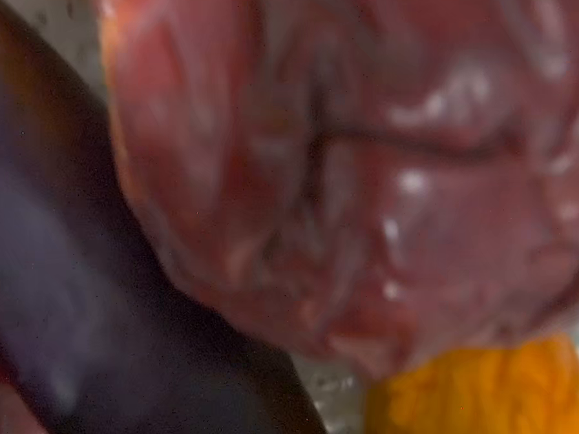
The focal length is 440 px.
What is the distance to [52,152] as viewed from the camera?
6.6 centimetres

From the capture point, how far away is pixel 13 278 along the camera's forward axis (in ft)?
0.210

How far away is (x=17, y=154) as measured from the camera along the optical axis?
63 millimetres

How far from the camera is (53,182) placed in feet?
0.212

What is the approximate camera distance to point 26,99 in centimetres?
6.6

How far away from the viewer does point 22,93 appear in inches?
2.61
